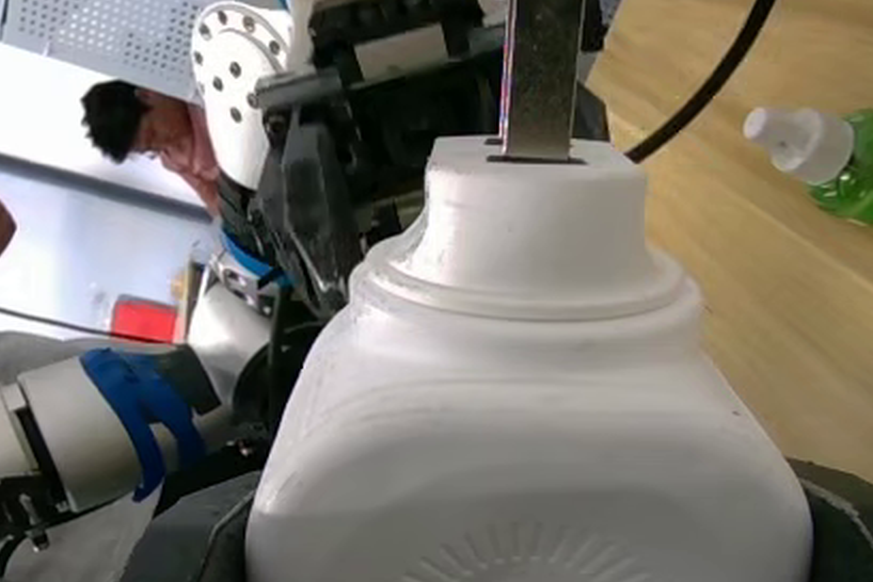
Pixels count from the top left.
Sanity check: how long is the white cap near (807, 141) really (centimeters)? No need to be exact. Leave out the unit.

5

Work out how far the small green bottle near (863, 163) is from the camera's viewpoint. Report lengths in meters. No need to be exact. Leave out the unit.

0.34

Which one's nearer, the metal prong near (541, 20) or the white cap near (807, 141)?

metal prong

